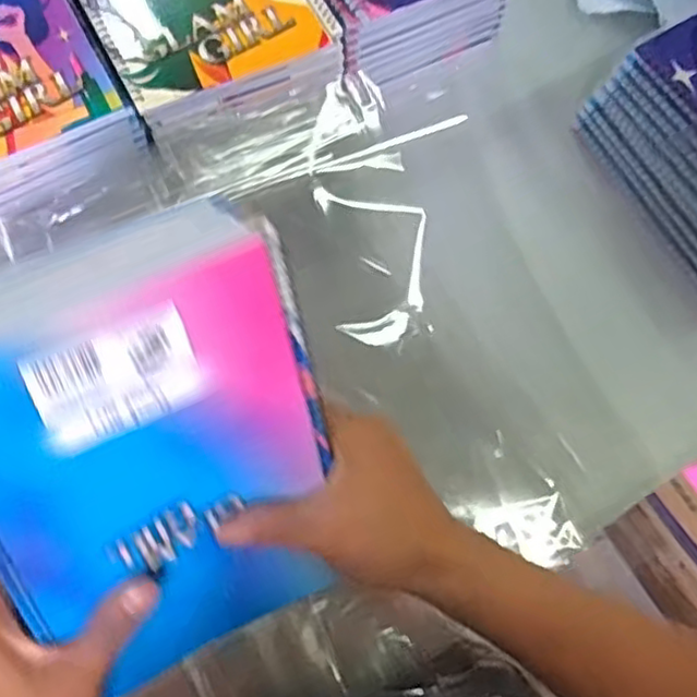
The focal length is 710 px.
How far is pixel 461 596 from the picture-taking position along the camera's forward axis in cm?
35.8

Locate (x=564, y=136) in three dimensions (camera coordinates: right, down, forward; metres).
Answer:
(0.171, -0.175, 0.605)

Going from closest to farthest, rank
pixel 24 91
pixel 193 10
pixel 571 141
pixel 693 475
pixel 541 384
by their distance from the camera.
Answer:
pixel 24 91 < pixel 193 10 < pixel 541 384 < pixel 571 141 < pixel 693 475

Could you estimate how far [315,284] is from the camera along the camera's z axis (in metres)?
0.52

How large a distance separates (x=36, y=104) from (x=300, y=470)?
0.948ft

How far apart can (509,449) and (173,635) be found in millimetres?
275

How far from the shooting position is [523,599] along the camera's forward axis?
36.0cm

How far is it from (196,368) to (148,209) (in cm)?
26.6

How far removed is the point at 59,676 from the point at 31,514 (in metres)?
0.08

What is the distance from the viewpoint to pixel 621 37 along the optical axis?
638 mm

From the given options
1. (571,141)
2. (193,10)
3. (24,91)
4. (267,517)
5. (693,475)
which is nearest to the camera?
(267,517)

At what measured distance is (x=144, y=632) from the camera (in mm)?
329

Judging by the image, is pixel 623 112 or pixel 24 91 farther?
pixel 623 112

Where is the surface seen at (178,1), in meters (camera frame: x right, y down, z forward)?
(-0.119, -0.243, 0.463)

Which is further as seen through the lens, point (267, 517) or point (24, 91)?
point (24, 91)

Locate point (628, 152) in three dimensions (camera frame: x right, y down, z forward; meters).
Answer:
(0.208, -0.152, 0.574)

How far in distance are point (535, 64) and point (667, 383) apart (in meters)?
0.28

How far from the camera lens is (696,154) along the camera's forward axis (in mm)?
518

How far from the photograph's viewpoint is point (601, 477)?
0.53 meters

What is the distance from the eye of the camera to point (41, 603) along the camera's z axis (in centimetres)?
29.7

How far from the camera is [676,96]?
0.51 meters

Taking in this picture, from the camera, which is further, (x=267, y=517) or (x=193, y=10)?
(x=193, y=10)

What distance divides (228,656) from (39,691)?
0.521ft
